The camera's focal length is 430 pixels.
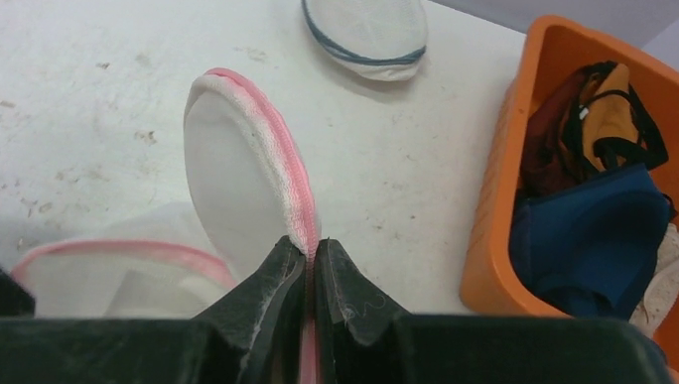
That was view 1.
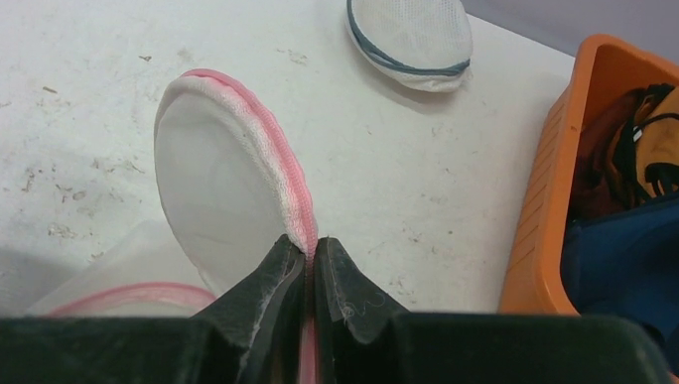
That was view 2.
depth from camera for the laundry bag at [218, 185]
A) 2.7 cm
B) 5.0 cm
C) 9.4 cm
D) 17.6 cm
D)
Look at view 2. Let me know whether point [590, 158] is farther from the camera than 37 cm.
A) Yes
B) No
A)
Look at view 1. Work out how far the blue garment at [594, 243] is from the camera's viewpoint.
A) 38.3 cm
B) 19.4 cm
A)
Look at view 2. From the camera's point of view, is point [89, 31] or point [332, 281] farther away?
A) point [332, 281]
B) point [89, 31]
B)
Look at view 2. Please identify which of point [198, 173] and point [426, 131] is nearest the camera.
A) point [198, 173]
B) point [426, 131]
A)
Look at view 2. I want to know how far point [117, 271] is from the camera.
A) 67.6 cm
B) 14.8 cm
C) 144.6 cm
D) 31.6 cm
D)
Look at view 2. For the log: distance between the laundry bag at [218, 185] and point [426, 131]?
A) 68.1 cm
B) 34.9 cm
B)
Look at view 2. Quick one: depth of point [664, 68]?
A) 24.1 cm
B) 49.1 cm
B)
